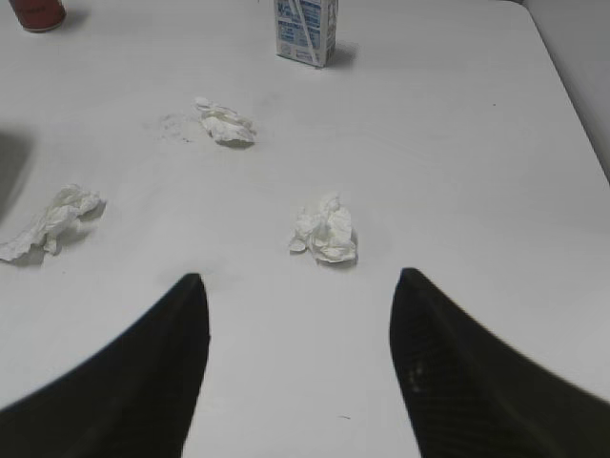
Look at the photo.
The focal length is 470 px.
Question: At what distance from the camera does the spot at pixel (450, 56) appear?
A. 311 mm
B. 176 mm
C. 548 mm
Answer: C

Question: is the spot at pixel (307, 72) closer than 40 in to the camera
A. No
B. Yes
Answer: B

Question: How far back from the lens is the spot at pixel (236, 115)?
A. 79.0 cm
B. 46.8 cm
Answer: B

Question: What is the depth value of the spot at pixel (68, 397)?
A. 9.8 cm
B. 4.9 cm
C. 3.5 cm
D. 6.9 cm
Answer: D

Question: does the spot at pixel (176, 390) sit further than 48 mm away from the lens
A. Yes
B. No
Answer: A

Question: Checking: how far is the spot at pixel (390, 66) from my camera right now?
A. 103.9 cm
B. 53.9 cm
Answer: B

